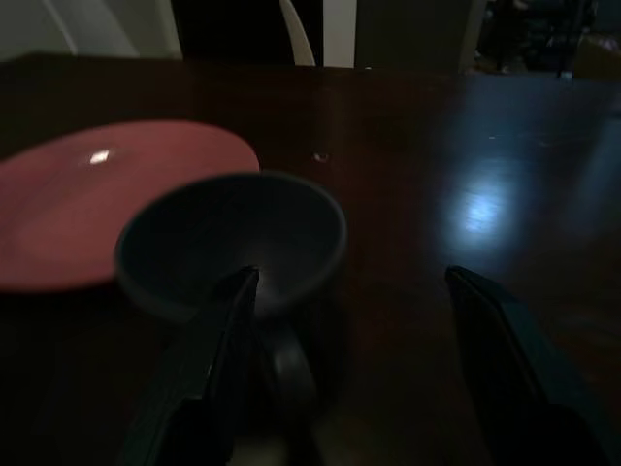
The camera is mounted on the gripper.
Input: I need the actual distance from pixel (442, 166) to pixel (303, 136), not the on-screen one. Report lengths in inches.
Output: 5.5
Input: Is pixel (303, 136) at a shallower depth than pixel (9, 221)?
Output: no
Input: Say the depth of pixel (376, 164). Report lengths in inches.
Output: 13.6
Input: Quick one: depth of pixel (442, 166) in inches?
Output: 13.4
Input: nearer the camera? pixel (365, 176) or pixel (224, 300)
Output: pixel (224, 300)
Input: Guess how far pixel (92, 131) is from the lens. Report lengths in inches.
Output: 14.7
